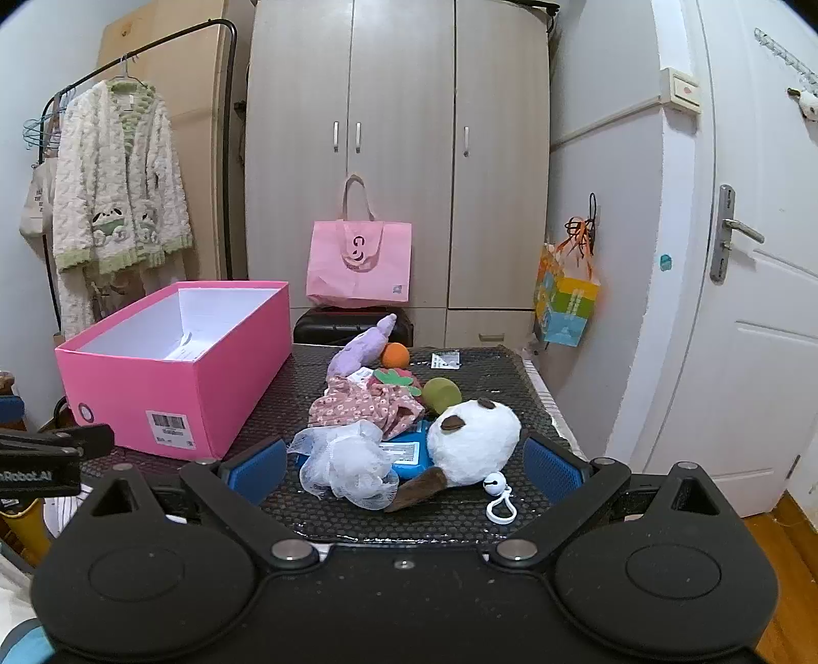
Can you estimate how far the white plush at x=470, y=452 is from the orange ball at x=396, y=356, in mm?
Approx. 233 millimetres

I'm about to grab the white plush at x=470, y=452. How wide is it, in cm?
Approx. 8.1 centimetres

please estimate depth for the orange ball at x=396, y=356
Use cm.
Approx. 51.2 centimetres

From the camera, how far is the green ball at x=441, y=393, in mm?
Approx. 411 millimetres

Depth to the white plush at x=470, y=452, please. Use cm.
Approx. 30.2 centimetres

